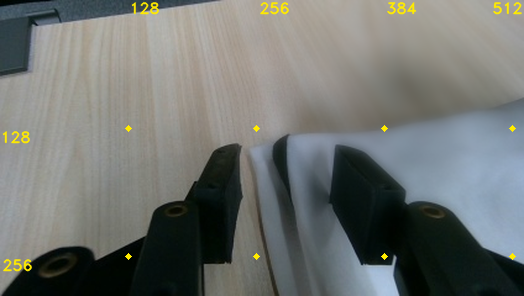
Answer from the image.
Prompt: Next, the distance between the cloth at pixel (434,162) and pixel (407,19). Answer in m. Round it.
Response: 0.12

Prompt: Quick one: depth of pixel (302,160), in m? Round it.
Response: 0.11

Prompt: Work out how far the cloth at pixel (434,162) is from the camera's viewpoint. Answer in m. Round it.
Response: 0.11

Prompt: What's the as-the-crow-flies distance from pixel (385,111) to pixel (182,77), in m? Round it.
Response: 0.11

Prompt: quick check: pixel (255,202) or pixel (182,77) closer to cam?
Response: pixel (255,202)

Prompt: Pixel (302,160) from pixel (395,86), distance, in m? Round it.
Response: 0.09

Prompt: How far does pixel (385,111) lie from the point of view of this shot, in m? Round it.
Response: 0.15

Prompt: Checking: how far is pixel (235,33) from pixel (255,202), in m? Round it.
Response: 0.11

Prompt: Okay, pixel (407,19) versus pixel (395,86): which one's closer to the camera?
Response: pixel (395,86)

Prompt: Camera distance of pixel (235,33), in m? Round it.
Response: 0.17

